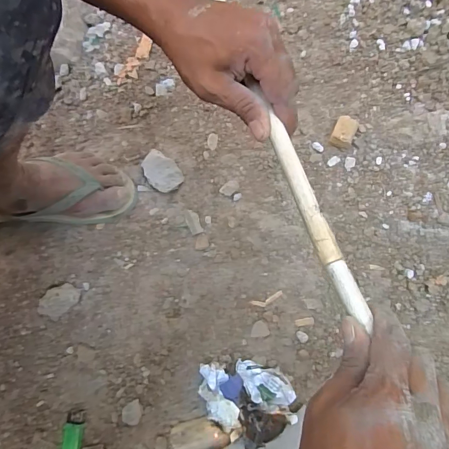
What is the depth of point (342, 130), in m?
0.626
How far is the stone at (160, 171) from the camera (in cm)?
63.4
